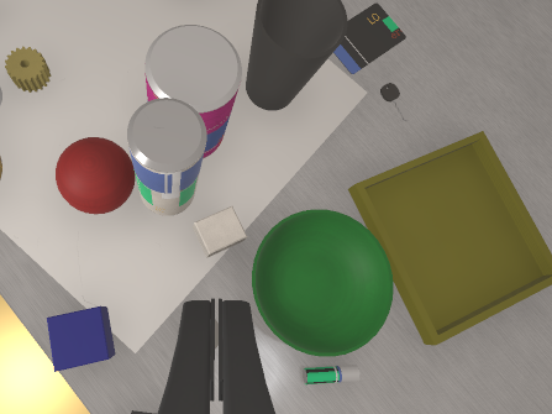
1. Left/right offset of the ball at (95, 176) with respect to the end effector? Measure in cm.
9.7 left
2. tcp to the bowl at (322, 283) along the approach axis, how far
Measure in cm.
23.6
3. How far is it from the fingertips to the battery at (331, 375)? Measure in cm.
31.4
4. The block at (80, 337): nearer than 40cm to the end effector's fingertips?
Yes.
